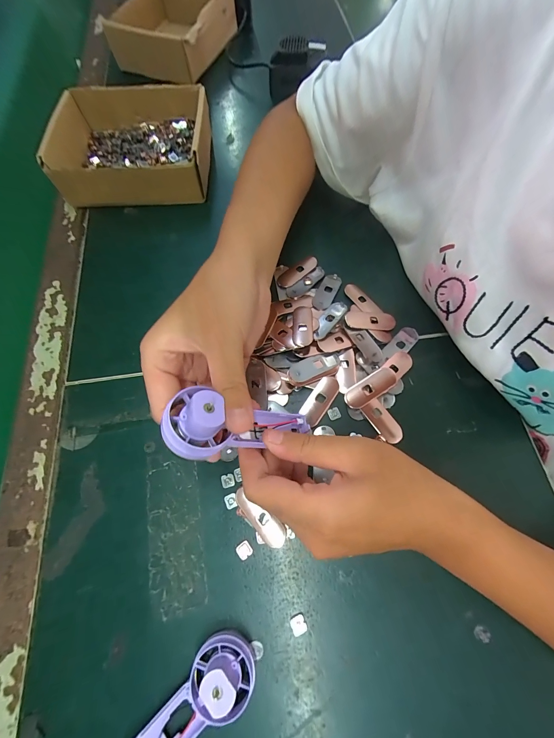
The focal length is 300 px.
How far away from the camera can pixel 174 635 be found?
0.204 metres

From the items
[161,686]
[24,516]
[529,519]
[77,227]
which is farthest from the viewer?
[77,227]

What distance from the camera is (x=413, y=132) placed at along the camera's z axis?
9.29 inches

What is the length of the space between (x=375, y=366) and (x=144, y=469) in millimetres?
220

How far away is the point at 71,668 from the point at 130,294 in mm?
300

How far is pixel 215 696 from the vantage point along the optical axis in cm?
17.0

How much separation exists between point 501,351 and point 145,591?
32.4 cm

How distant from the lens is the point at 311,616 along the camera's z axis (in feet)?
0.679

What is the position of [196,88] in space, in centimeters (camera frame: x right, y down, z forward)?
(-9.7, -34.0, 35.8)

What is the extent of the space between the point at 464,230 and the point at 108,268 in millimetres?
339

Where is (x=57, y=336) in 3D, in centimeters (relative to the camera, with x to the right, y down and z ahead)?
(-21.8, -3.2, 29.4)

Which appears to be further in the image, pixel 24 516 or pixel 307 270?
pixel 307 270

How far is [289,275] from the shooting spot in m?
0.312

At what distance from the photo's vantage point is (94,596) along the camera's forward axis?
0.213m

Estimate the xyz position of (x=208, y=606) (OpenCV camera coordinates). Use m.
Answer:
(-0.049, 0.170, 0.211)

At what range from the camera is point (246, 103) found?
442 mm

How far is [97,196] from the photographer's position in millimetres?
333

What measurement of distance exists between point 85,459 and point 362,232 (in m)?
0.354

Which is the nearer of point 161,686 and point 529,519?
point 161,686

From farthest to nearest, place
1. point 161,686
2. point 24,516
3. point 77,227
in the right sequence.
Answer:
point 77,227
point 24,516
point 161,686

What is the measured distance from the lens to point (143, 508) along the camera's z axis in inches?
9.31

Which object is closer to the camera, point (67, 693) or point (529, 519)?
point (67, 693)

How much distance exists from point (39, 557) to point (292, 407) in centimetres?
22.7
